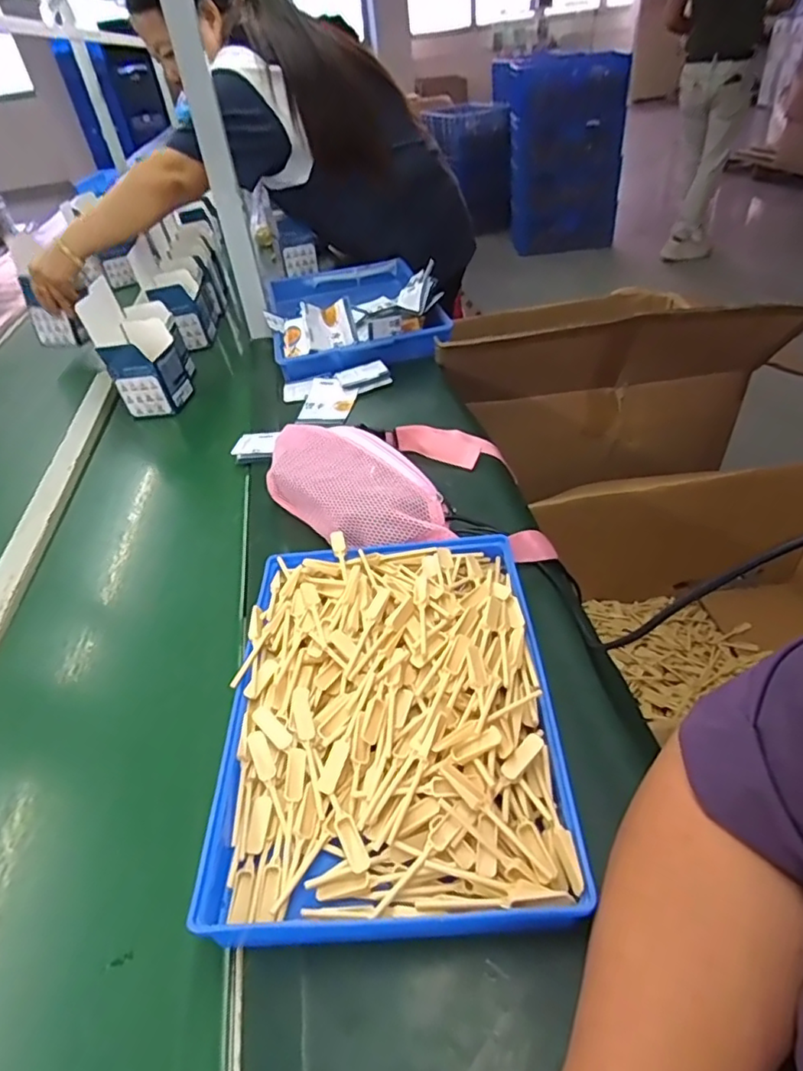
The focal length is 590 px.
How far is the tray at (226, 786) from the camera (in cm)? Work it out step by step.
Edge pixels: (413, 549), (411, 938)
True size: about 30.2 cm
Size in the image = sqrt((413 - 411)^2 + (938 - 549)^2) = 389 px
Depth = focal length * true size / size in the image = 590 * 30.2 / 389 = 45.8 cm
